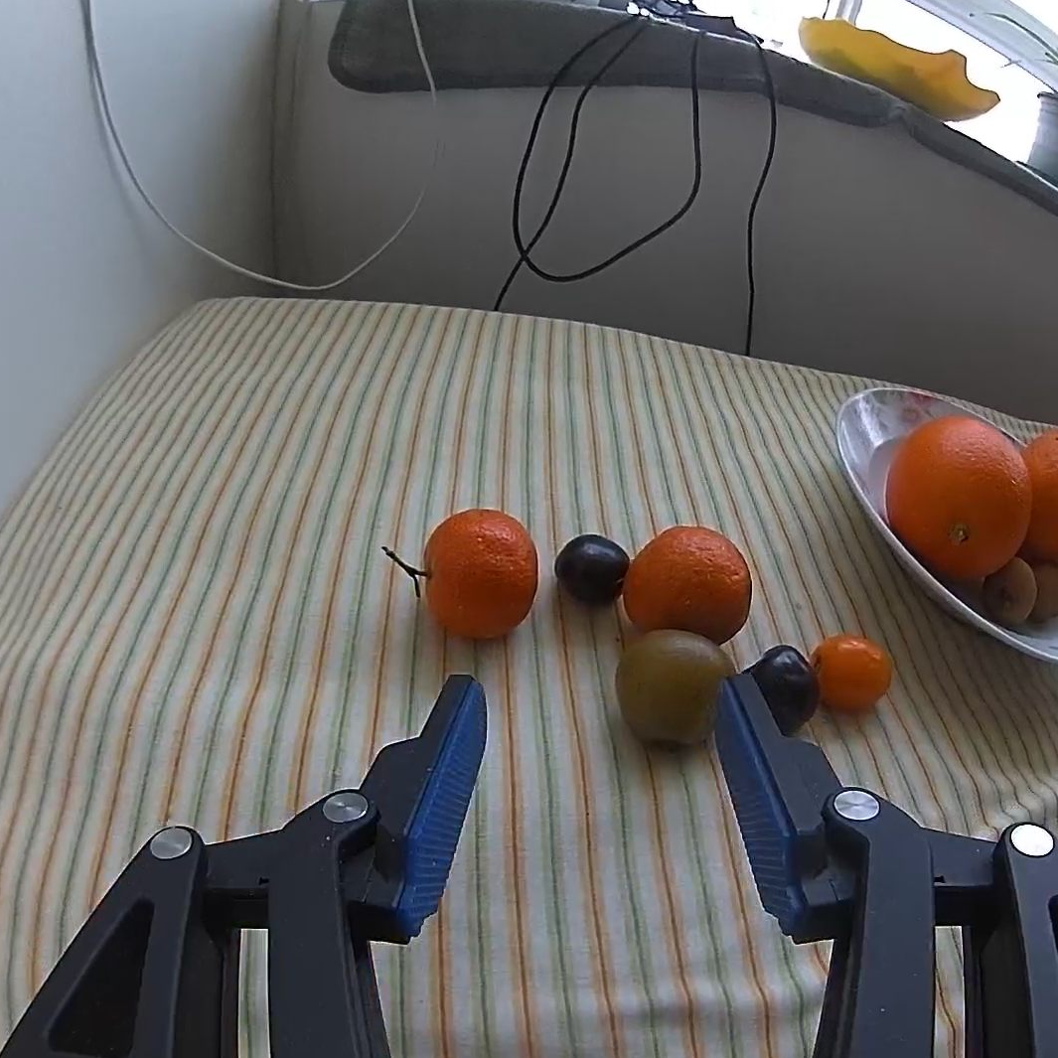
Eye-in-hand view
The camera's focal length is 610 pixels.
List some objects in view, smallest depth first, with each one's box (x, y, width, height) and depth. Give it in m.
- green-brown round fruit: [616, 630, 118, 115], 0.152 m
- dark purple round fruit: [746, 645, 75, 90], 0.163 m
- dark purple round fruit: [554, 534, 76, 72], 0.187 m
- green-brown round fruit: [982, 557, 56, 69], 0.209 m
- yellow fruit tray: [799, 18, 201, 104], 0.328 m

